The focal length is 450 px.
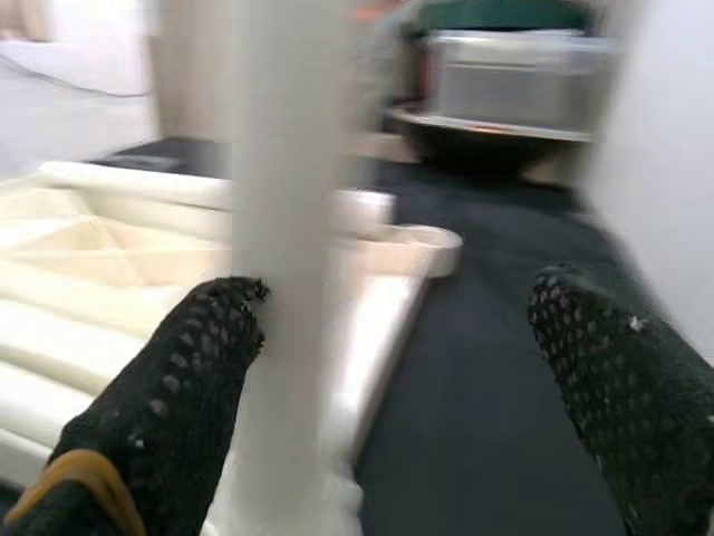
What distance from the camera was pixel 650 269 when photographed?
473 mm

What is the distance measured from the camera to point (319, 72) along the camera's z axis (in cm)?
9.3

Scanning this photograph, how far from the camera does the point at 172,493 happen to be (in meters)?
0.060

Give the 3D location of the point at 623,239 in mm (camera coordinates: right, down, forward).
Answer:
(320, -29, 554)

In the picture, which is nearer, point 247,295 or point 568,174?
point 247,295

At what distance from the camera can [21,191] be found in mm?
500

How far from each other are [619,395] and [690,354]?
1.1 cm

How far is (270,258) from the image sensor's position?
10.1 cm

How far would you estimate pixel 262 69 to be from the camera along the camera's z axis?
91mm

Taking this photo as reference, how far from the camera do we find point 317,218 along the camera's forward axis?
101mm

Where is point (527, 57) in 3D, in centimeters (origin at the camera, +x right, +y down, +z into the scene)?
(27.9, -34.6, 76.0)

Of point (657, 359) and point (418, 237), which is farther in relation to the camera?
point (418, 237)

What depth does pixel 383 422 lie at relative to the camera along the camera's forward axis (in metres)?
0.273

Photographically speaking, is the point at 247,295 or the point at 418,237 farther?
the point at 418,237

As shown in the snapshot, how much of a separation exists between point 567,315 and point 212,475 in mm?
67

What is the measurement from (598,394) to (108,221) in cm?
46.5

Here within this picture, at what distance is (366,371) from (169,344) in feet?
0.676

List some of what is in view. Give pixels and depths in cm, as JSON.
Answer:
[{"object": "upright leg", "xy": [285, 223], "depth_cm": 10.0}]
